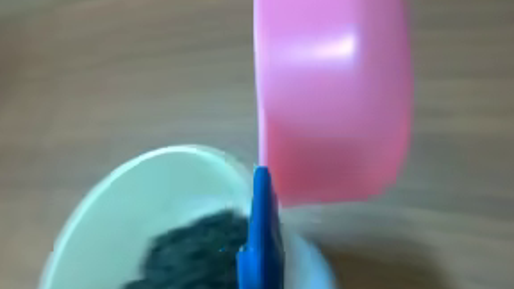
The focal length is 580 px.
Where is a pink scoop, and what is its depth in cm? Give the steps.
Position in the image: (331, 27)
Edges: (255, 67), (409, 61)
Apparent size = √((409 − 255)² + (67 − 61)²) = 154 px
Actual size ≈ 3.5 cm
Distance from the camera = focal length × actual size ÷ apparent size = 580 × 3.5 ÷ 154 = 13.2 cm
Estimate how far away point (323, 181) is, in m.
0.134
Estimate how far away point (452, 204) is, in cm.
34.9
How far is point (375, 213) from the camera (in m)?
0.374
